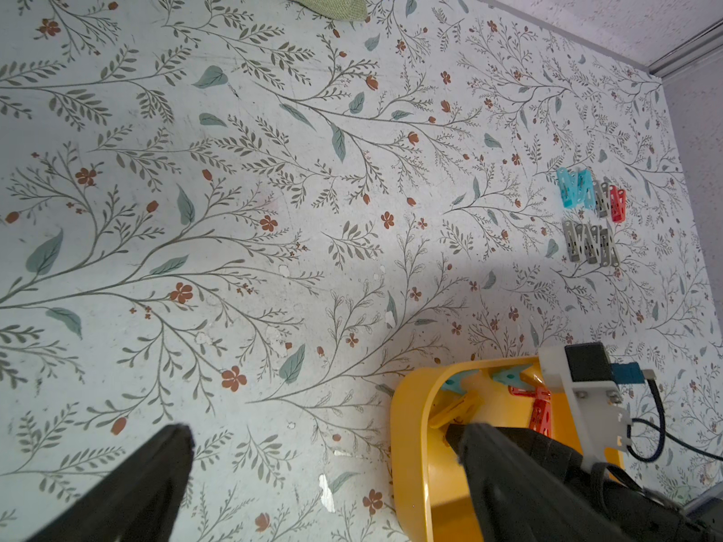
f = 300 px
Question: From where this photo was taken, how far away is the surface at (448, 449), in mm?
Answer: Around 330 millimeters.

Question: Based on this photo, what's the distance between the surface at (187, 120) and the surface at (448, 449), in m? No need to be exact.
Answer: 0.39 meters

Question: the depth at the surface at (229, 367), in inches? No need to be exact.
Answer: Approximately 10 inches.

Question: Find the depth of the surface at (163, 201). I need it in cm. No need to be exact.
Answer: Somewhere near 24 centimeters.

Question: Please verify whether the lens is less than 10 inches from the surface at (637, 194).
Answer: nope

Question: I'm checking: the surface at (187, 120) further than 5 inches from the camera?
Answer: yep

